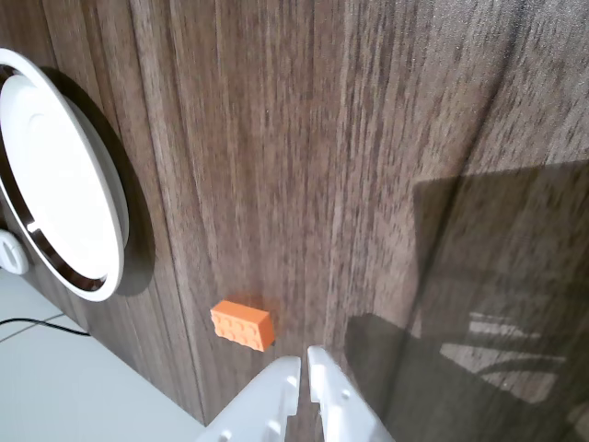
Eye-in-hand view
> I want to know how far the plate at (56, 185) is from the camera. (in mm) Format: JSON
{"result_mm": 255}
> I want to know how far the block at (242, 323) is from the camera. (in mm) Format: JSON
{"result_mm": 170}
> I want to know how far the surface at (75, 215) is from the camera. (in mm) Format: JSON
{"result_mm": 255}
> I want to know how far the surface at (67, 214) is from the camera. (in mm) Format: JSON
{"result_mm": 263}
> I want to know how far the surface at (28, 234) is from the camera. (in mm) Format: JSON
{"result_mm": 282}
